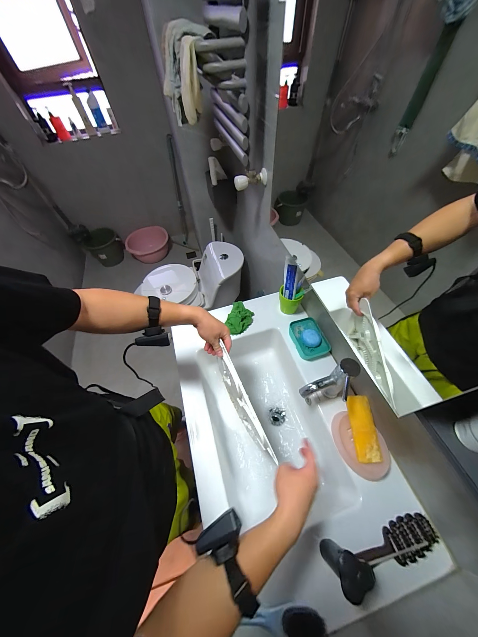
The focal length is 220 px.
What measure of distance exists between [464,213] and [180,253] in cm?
190.6

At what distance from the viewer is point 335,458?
24.90 inches

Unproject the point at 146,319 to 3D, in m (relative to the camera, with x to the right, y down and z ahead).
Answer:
(-0.193, 0.002, 0.468)

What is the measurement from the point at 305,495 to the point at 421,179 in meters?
1.647

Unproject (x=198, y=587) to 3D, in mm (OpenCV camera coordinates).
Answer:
(-57, 372, 310)

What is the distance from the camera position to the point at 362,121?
4.688 feet

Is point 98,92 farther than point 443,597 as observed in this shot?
Yes

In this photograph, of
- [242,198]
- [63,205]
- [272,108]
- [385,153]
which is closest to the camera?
[272,108]

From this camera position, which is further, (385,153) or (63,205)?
(63,205)

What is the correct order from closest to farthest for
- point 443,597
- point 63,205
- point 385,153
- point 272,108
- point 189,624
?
point 189,624
point 443,597
point 272,108
point 385,153
point 63,205

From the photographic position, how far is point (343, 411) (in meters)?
0.608

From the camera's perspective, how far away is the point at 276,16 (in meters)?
0.595

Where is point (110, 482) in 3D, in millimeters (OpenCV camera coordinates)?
(-195, 247, 338)

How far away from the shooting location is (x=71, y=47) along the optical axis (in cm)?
137.9

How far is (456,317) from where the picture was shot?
545 millimetres

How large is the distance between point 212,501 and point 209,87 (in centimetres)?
135.0

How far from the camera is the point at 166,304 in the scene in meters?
0.492

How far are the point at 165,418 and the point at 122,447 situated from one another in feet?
1.151

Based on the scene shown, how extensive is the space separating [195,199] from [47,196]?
43.51 inches

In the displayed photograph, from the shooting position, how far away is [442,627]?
35.9 cm

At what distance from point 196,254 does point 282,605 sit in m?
2.030

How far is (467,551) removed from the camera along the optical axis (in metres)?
0.435
